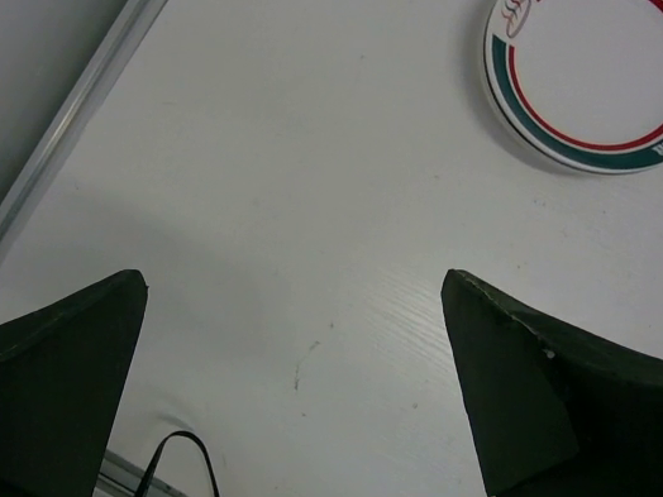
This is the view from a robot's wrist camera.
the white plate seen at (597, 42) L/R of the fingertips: right
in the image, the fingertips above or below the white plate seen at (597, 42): below
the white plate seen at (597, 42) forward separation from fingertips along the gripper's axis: 31.2 cm
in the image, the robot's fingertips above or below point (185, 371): above
